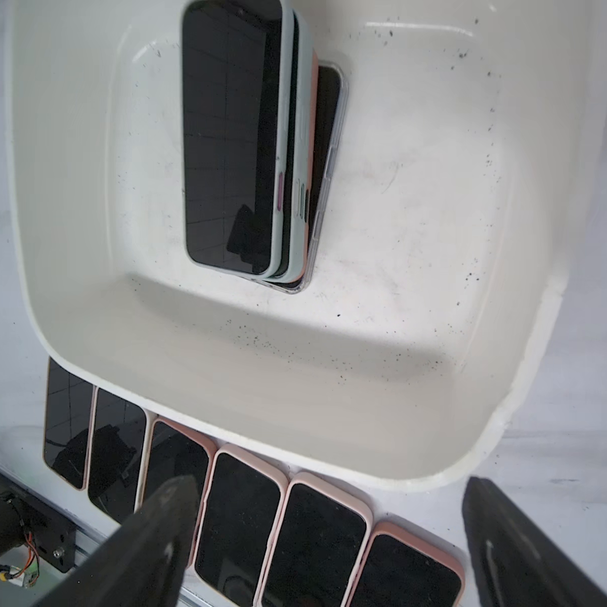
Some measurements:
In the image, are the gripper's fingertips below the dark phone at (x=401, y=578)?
no
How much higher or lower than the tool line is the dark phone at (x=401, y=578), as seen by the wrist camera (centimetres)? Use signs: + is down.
21.2
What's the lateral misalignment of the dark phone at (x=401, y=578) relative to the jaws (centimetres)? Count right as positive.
5.4
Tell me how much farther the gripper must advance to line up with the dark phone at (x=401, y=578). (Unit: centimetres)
8.7
